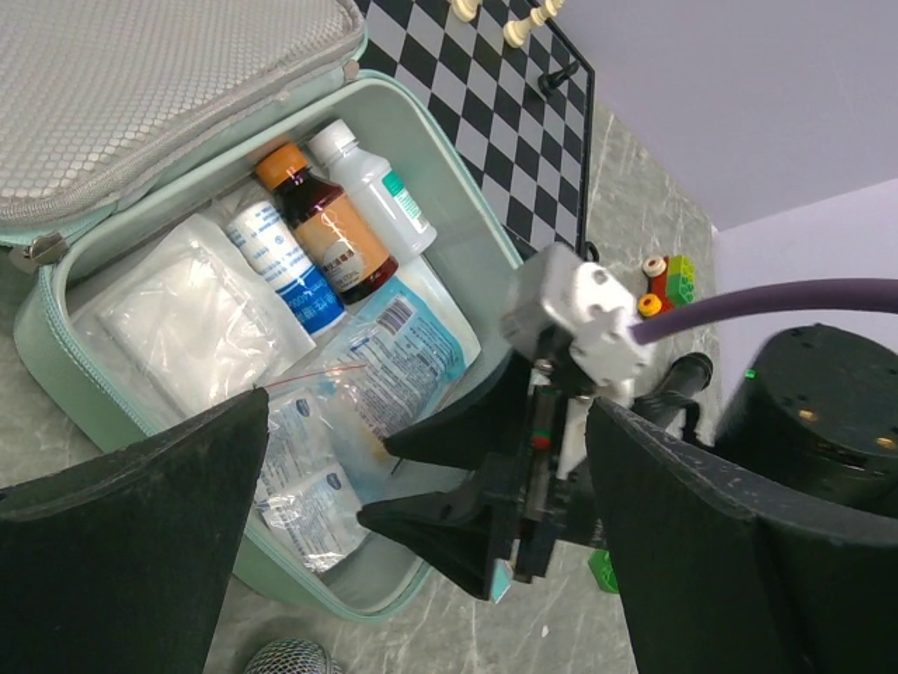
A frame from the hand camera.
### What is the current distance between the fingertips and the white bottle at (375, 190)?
0.239 metres

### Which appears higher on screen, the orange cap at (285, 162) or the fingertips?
the orange cap at (285, 162)

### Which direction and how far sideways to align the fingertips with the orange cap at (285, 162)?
0.092 metres left

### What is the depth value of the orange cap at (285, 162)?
0.323 metres

